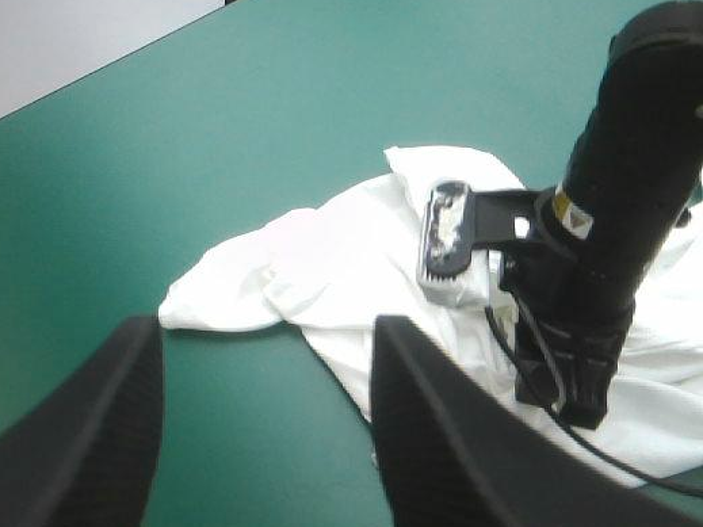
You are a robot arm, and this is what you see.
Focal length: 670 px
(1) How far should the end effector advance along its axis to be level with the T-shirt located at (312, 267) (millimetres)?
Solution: 380 mm ahead.
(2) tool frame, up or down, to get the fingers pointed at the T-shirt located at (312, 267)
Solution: You'd move down.
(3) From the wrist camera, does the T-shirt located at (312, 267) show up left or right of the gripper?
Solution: Right for the T-shirt located at (312, 267).
